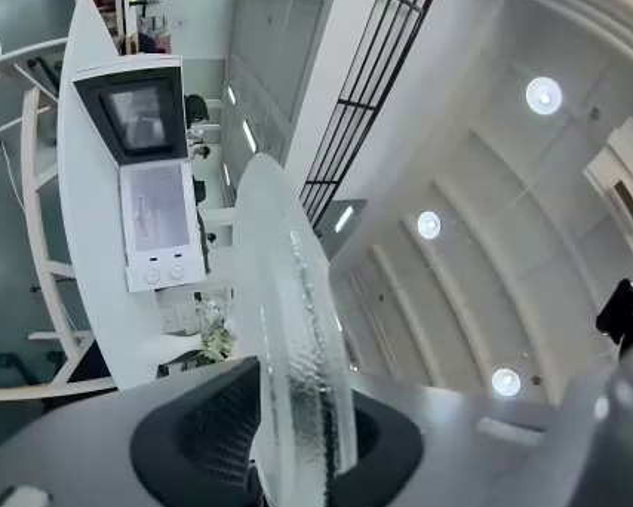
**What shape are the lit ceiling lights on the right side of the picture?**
Round

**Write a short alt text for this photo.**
A black-tipped gripper holds a translucent, textured dish in a bright room, with a white device on a table behind it, in a view turned on its side.

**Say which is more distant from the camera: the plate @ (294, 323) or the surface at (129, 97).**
surface at (129, 97)

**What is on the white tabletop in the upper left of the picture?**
A white device with an open, dark-framed lid

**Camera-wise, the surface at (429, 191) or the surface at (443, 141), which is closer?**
surface at (443, 141)

